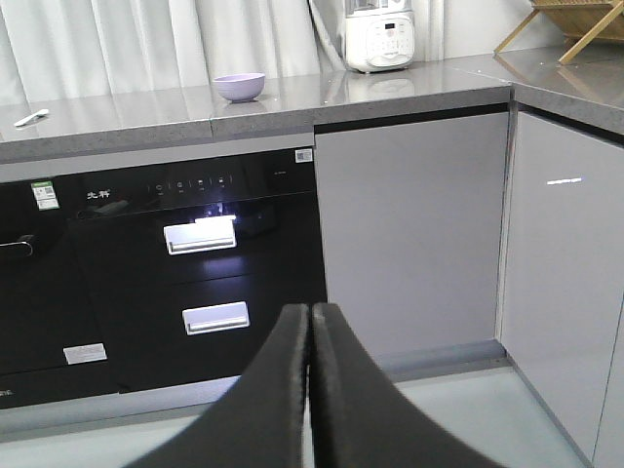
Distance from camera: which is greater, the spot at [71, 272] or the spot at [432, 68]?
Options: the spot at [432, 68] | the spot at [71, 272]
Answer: the spot at [432, 68]
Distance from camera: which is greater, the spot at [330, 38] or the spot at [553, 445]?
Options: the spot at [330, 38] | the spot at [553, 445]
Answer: the spot at [330, 38]
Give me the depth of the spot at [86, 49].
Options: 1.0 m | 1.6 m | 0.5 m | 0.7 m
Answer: 1.6 m
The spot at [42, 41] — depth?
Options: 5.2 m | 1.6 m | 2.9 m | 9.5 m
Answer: 1.6 m
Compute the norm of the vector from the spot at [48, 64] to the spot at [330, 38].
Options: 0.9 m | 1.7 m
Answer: 0.9 m
